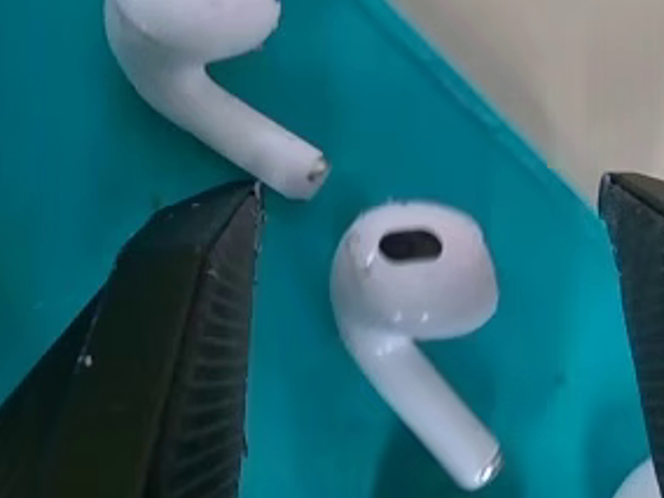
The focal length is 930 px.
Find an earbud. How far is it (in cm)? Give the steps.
Position in the image: (410, 277)
Edges: (411, 202), (417, 435)
Apparent size = sqrt((417 - 411)**2 + (435 - 202)**2) = 233 px
True size ~ 2.5 cm
Distance = focal length * true size / apparent size = 930 * 2.5 / 233 = 10.0 cm
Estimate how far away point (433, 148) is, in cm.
11.2
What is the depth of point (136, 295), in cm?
7.7
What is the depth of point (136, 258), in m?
0.09
